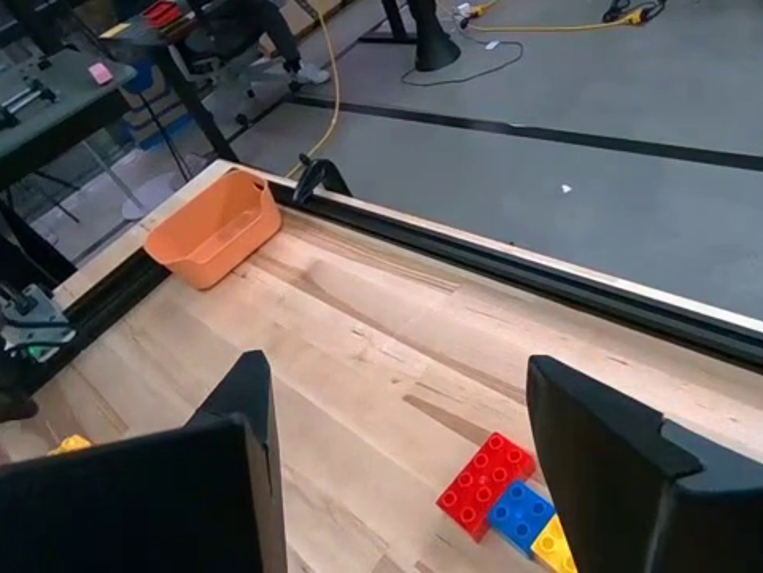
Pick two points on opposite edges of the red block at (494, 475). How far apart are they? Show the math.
True size ≈ 6.2 cm
Endpoints: (456, 522), (518, 447)
Size in the image = √((518 − 456)² + (522 − 447)²) = 97 px
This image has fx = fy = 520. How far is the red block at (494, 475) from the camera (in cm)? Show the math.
Depth = focal length × true size / size in the image = 520 × 6.2 / 97 = 33.2 cm
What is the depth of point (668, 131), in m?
1.924
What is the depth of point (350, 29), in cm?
372.3
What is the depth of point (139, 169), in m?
3.270
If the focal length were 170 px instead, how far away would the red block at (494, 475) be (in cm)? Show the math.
Depth = focal length × true size / size in the image = 170 × 6.2 / 97 = 10.9 cm
